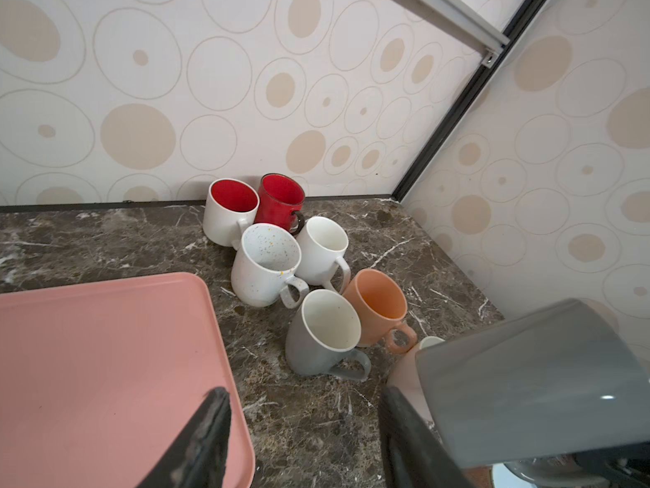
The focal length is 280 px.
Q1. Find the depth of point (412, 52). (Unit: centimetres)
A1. Maybe 59.8 cm.

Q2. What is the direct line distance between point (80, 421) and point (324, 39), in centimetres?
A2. roughly 58.8 cm

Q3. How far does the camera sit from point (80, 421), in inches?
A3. 10.0 in from the camera.

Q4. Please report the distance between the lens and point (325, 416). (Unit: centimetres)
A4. 36.8 cm from the camera.

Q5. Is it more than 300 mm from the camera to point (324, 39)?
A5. yep

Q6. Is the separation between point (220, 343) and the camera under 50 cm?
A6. yep

